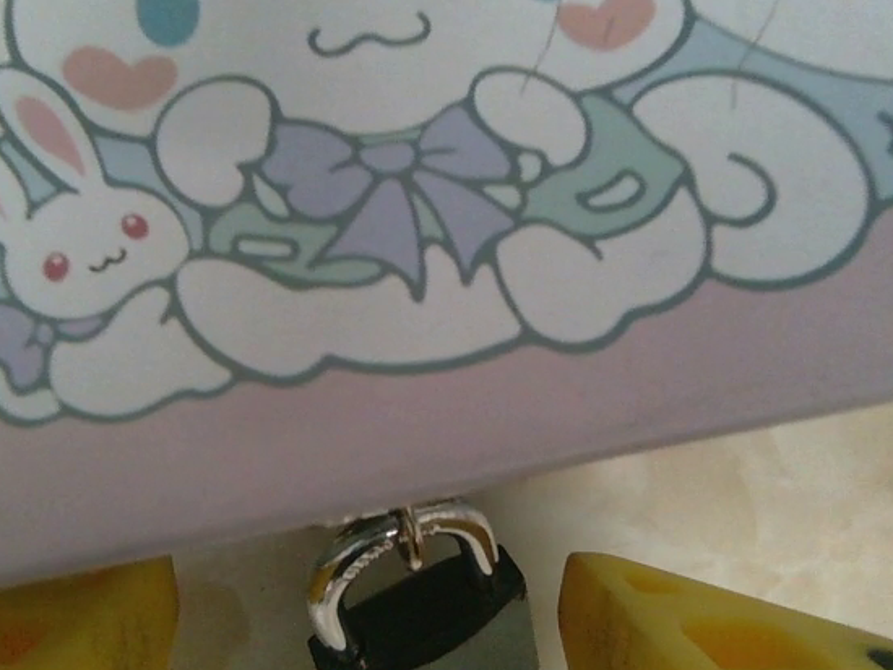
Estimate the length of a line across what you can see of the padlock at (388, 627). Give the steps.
Actual span: about 3.4 cm
Edge pixels: (308, 642), (529, 603)
Span in pixels = sqrt((529 - 308)^2 + (642 - 603)^2) = 224 px
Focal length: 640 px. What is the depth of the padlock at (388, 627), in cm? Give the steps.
Depth = focal length * actual span / span in pixels = 640 * 3.4 / 224 = 9.7 cm
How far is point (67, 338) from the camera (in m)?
0.048
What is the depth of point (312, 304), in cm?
5.0
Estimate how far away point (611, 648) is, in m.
0.077
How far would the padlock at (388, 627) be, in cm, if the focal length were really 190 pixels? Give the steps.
Depth = focal length * actual span / span in pixels = 190 * 3.4 / 224 = 2.9 cm
